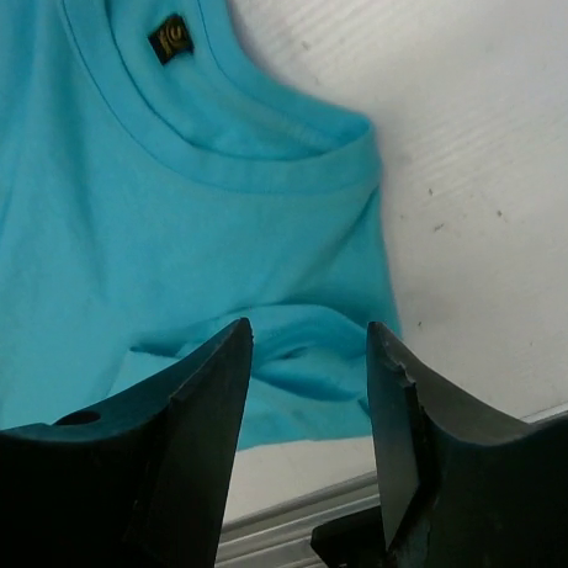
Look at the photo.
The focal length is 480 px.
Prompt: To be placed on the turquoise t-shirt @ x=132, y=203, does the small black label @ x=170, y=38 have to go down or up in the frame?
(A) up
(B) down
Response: (B) down

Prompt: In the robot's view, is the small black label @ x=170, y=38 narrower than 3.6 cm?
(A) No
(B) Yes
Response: (B) Yes

